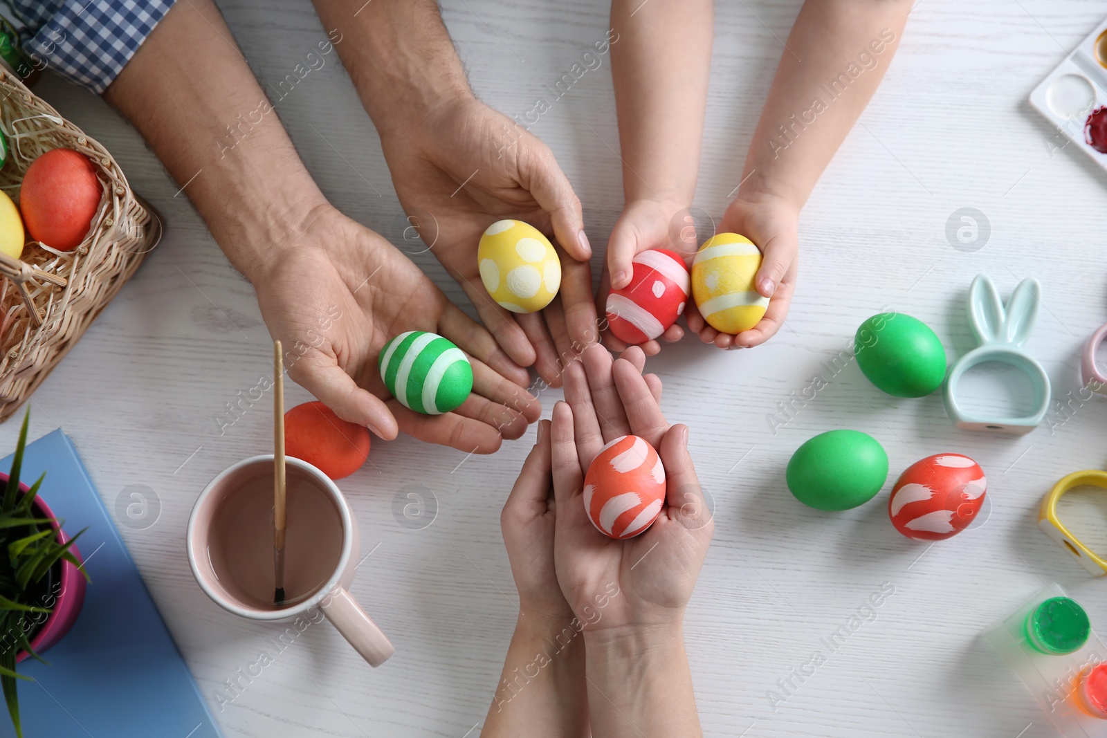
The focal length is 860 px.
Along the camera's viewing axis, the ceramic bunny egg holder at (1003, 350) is 53.1cm out.
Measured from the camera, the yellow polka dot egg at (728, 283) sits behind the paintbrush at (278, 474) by 7.0cm.
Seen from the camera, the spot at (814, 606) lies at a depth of 51.0cm.
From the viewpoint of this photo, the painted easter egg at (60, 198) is 48.5cm away.
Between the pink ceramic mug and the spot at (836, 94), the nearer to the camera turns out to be the pink ceramic mug.
